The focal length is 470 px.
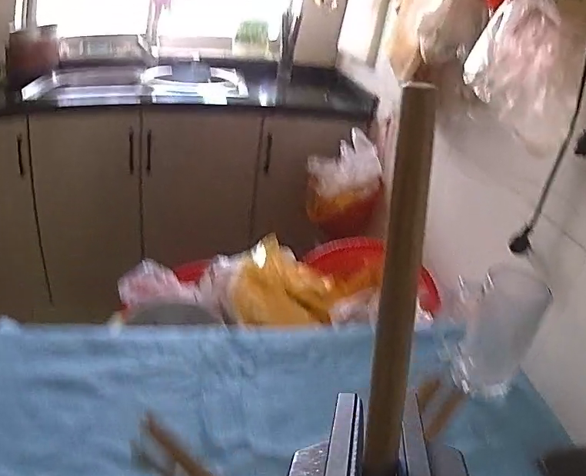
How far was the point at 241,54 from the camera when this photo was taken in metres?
1.853

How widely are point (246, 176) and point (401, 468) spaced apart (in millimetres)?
1430

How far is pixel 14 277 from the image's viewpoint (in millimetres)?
1500

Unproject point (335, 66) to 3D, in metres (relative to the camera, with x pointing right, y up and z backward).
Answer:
(0.153, 0.698, -1.833)

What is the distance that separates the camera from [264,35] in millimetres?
1832

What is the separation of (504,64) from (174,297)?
72.4cm

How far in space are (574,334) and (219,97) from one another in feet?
3.802

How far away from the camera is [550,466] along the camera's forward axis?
42.5 cm

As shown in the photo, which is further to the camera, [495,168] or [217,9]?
[217,9]

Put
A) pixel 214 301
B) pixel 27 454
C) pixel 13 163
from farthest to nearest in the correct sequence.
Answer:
pixel 13 163, pixel 214 301, pixel 27 454

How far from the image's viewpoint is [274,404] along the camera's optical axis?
0.494 metres

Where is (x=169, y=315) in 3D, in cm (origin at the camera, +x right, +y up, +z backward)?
(-24.6, -14.7, -90.4)

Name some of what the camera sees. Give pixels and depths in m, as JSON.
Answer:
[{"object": "worktop", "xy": [90, 404], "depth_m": 0.457}]

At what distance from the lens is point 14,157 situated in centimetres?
129.7

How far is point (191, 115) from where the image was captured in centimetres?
136.0

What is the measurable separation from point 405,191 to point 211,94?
141.8 centimetres

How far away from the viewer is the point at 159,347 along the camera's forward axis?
552 mm

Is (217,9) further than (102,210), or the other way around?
(217,9)
